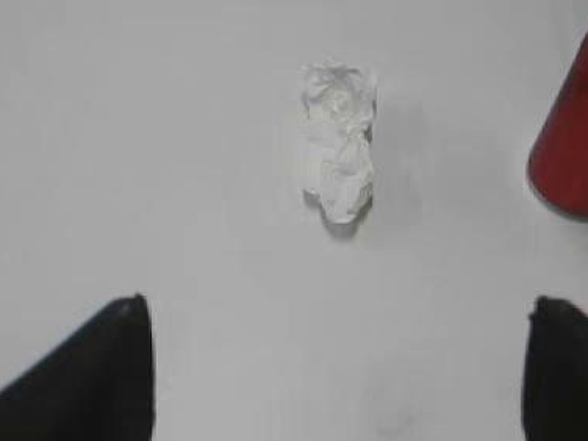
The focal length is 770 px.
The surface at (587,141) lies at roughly 35.6 cm from the camera.
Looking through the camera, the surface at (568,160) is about 37.5 cm away.
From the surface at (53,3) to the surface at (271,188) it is 19.7 cm.
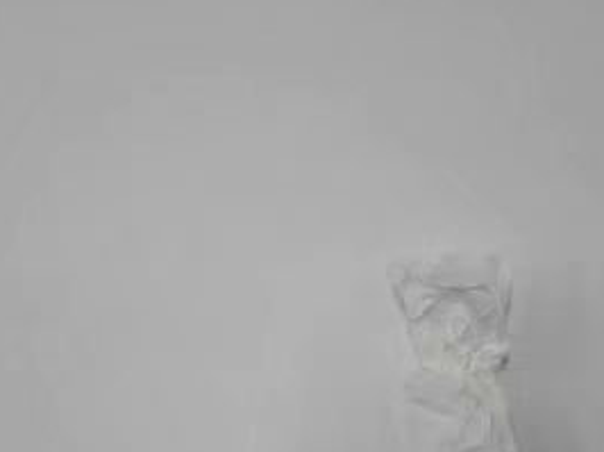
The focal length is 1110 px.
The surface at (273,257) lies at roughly 42.7 cm from the camera.
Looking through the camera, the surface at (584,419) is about 40.5 cm away.
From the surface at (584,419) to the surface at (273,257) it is 13.1 cm.
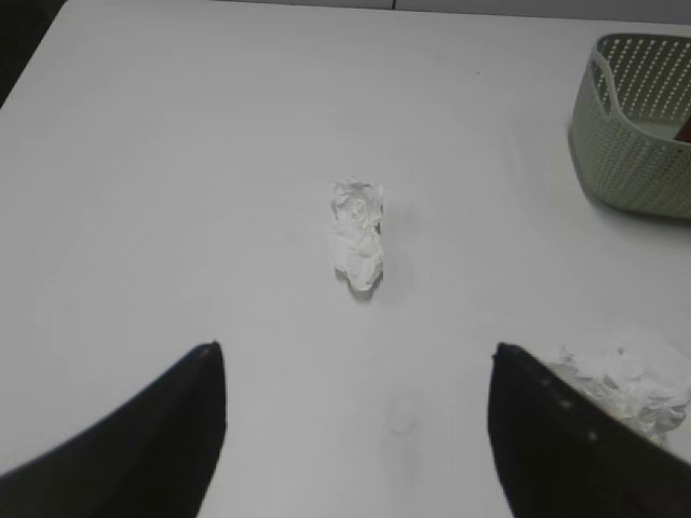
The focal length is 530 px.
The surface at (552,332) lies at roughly 38.3 cm from the camera.
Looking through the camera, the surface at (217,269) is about 39.9 cm away.
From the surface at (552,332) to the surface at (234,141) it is 31.3 cm.
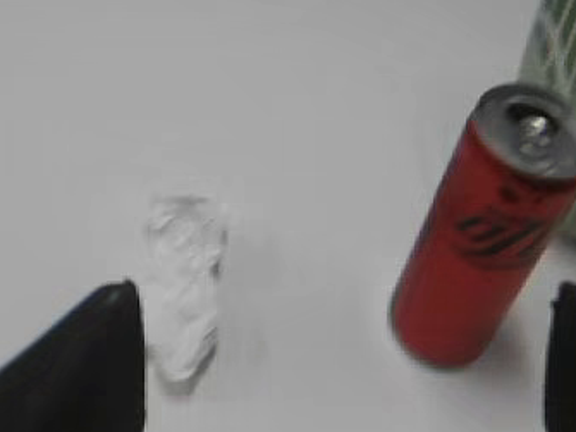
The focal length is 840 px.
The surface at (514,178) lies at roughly 33.0 cm from the camera.
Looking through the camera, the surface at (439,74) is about 58.5 cm away.
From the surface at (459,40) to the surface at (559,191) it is 30.9 cm.
